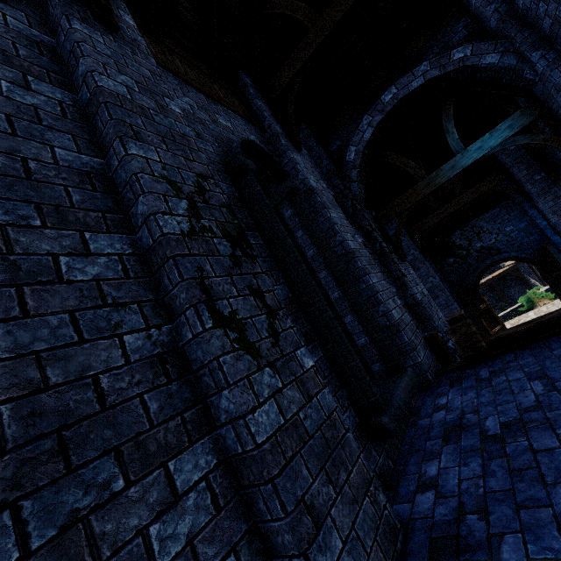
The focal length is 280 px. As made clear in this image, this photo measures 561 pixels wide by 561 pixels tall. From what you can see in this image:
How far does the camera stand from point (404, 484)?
261cm

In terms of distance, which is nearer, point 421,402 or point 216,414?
point 216,414

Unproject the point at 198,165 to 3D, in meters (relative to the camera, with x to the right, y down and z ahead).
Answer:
(-0.81, -1.14, 2.77)

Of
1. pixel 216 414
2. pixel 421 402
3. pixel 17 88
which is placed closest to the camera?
pixel 216 414

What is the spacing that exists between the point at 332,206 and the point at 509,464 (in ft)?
15.5

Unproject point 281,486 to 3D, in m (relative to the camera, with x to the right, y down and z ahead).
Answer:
(0.01, 1.15, 1.57)

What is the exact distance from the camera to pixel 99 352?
153cm

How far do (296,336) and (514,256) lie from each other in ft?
51.2

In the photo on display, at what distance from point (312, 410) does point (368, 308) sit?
95.2 inches

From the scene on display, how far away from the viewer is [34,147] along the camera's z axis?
191 centimetres

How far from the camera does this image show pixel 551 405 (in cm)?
261

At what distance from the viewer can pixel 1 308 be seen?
4.36ft

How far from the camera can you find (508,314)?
65.4 feet

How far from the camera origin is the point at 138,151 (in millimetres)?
2209

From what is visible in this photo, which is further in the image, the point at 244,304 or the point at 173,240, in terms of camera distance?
the point at 244,304

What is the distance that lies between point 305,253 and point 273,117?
364cm

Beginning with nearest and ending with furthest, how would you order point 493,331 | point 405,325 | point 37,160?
point 37,160 → point 405,325 → point 493,331

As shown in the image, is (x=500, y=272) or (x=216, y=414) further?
(x=500, y=272)

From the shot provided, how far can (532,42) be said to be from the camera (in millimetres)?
5746

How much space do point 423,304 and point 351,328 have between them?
157 inches

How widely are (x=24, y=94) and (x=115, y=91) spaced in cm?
63

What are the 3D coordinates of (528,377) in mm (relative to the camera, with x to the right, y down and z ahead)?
(2917, 1141, 3305)

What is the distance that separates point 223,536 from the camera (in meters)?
1.50
